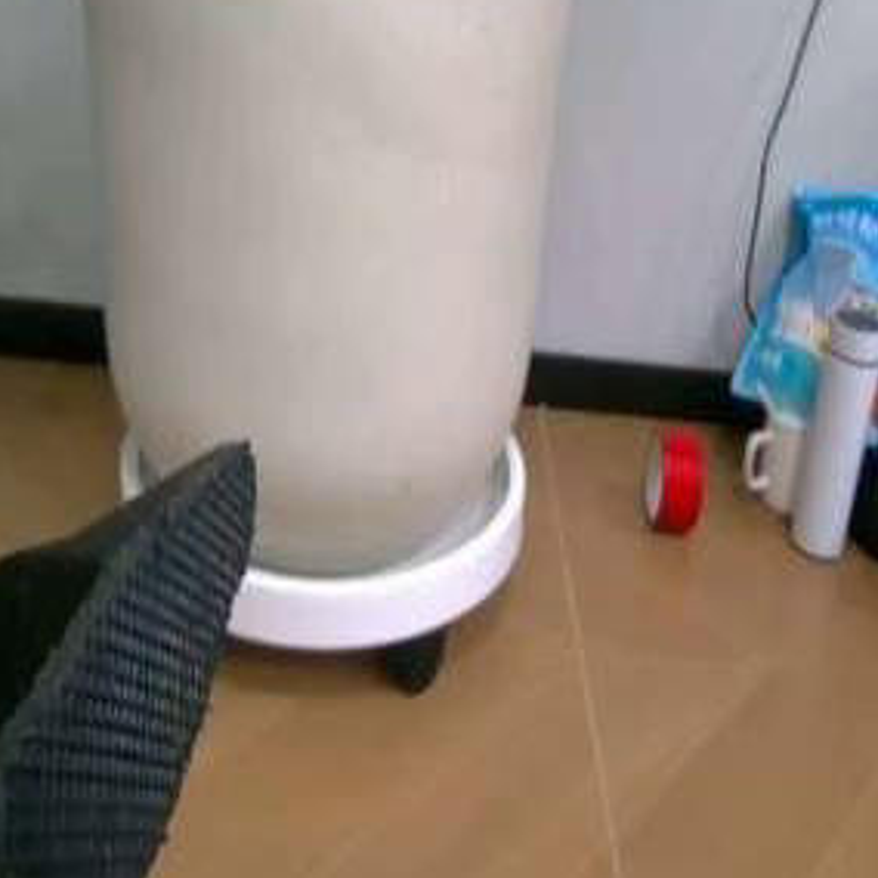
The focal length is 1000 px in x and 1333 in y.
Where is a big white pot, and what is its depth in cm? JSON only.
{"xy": [326, 88], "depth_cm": 69.6}
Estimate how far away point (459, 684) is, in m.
0.95
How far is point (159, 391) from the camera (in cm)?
80.6
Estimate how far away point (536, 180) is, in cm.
84.4
